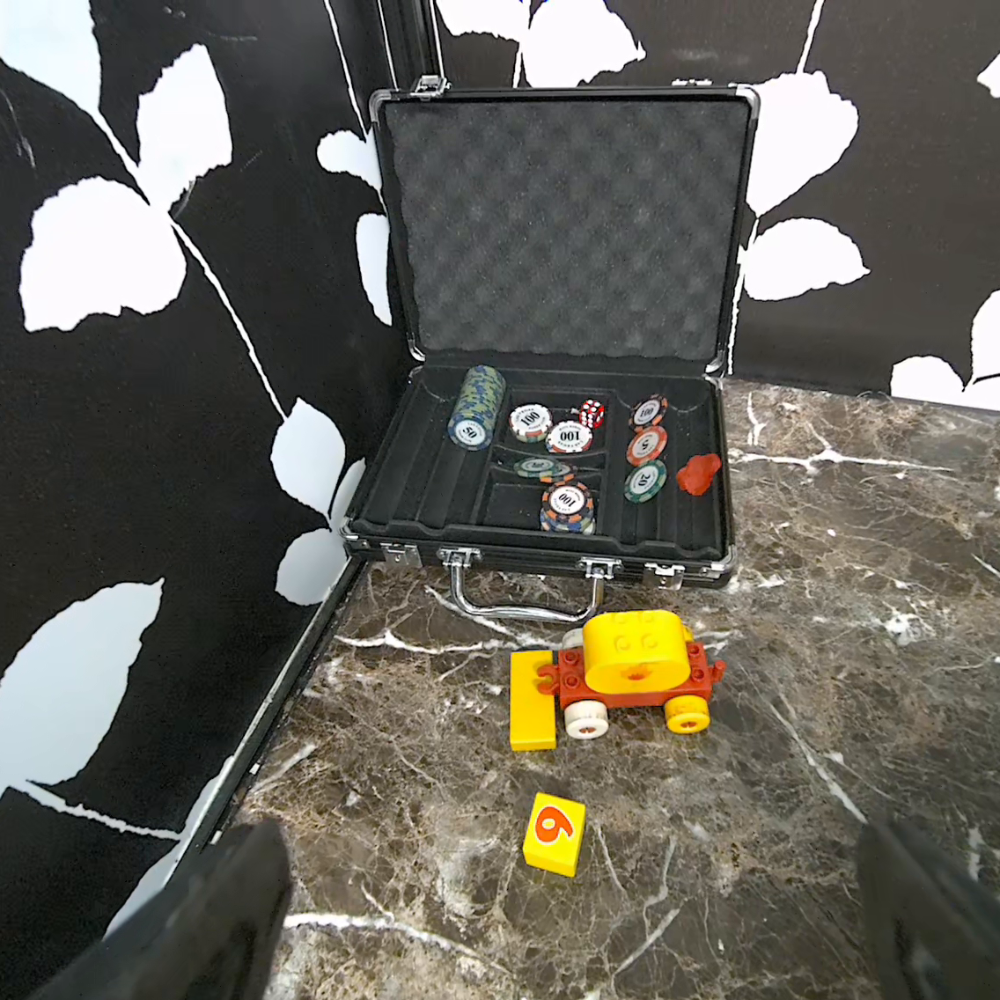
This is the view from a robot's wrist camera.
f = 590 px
gripper advance needed to reach the toy car = 20.3 centimetres
hand lateral shift for the toy car = 3.7 centimetres right
jaw tips to the small yellow block located at column 556, row 816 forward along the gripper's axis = 15.5 centimetres
fingertip-to-small yellow block located at column 556, row 816 lateral offset = 0.6 centimetres left
